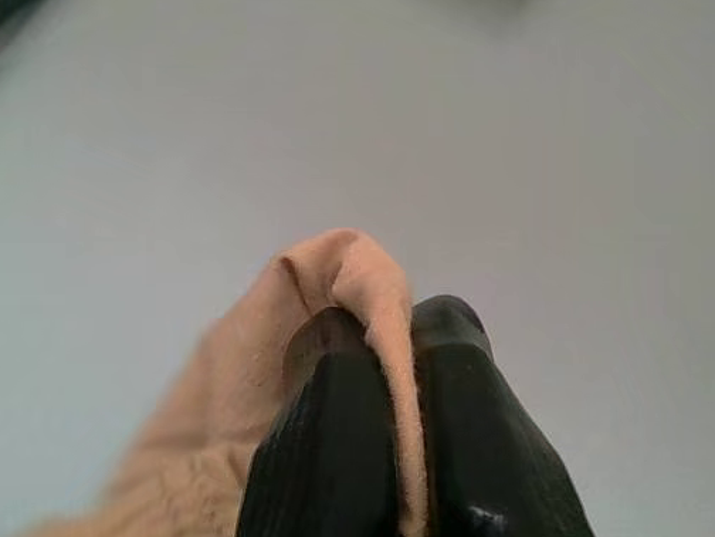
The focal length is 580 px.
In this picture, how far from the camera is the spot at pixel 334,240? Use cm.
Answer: 10.2 centimeters.
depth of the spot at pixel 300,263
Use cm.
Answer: About 10.4 centimeters from the camera.
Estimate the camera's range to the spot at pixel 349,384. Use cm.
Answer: Maybe 6.5 centimeters.
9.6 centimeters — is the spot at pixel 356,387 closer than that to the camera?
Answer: yes
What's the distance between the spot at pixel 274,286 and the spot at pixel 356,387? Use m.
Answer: Around 0.053 meters, point to point.
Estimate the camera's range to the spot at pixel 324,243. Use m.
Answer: That's 0.103 meters.
